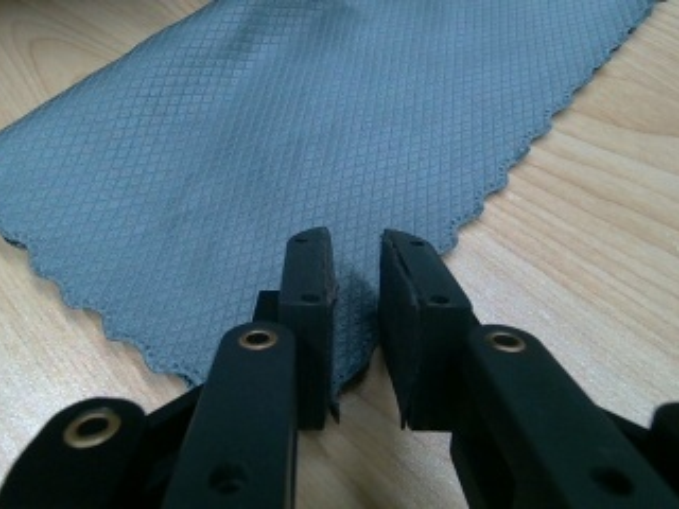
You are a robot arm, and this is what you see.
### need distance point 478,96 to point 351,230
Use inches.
2.7 in.

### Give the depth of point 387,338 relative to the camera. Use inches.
3.5 in.

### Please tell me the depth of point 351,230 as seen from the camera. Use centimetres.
10.9 cm.

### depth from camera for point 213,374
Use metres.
0.060 m.

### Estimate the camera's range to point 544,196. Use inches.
5.2 in.

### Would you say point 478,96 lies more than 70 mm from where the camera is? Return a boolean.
True

